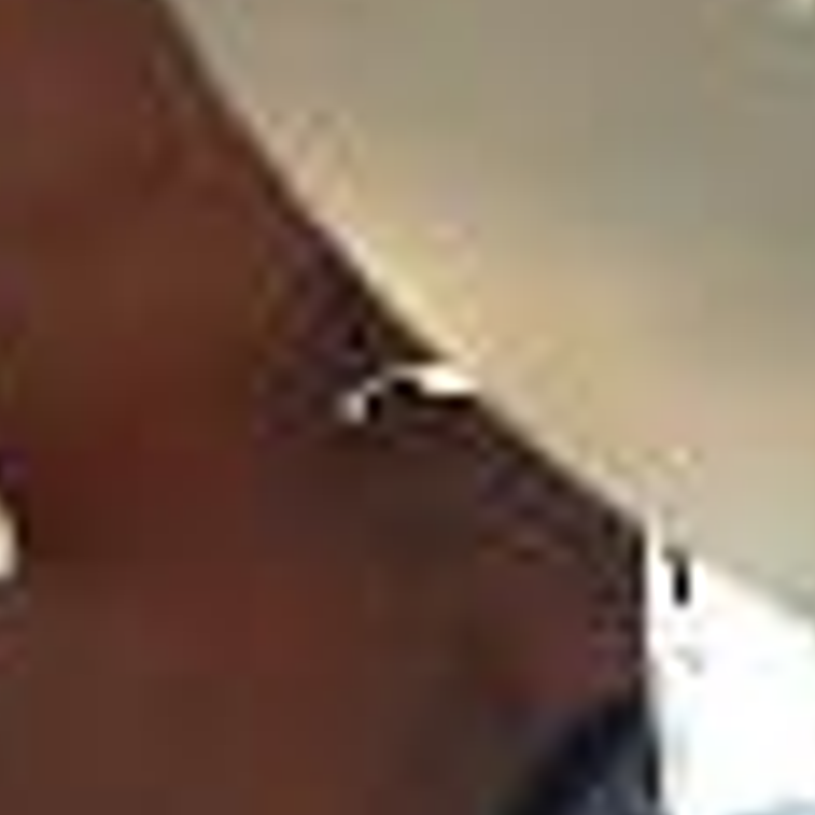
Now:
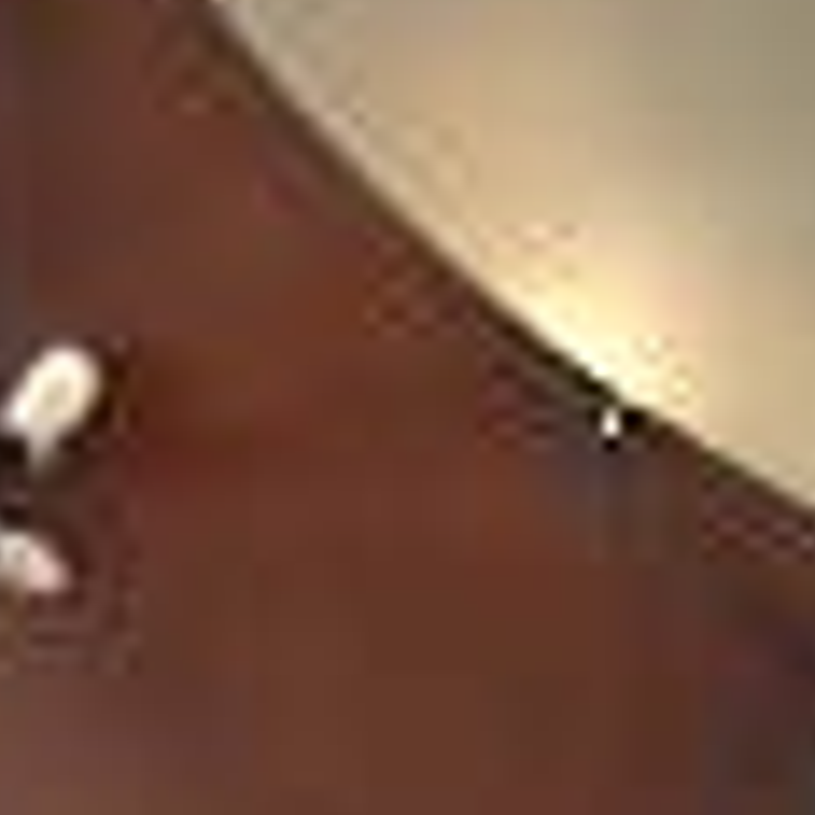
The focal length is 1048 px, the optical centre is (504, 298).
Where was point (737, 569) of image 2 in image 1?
[449, 577]
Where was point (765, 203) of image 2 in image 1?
[572, 131]
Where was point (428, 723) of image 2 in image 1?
[105, 669]
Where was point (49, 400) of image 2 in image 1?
out of view
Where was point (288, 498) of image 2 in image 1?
[13, 406]
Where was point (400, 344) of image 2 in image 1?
[166, 274]
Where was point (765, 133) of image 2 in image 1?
[590, 59]
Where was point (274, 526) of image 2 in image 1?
out of view
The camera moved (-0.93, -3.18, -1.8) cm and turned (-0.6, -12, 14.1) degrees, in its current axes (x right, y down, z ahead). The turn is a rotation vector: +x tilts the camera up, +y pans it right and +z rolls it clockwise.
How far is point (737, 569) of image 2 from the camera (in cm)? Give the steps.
Same point in image 1: (449, 577)
Lens distortion: too large to triangulate
Depth ≈ 124.7 cm
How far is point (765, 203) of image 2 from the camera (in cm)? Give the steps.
Same point in image 1: (572, 131)
Lens distortion: small
Without the rotation = (572, 131) rotated by (0.6, 12, -14.1) degrees = (750, 75)
Parallax in y = 75 − 203 = -128 px
Pixels from centre = 75 − 298 = -223 px
Depth = (focal length × move down − pixels from centre × move ahead) / parallax = (1048 × (-3.18) − (-223) × (-1.8)) / (-128) = (-3332.64 − 401.4) / (-128) = -3734.04 / (-128) = 29.2 cm
